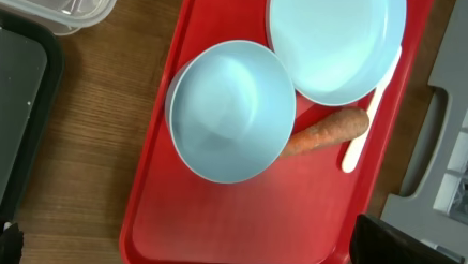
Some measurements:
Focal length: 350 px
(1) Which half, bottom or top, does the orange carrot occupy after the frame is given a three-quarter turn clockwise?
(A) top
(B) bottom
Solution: A
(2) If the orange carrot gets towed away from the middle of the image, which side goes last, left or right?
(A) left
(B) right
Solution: A
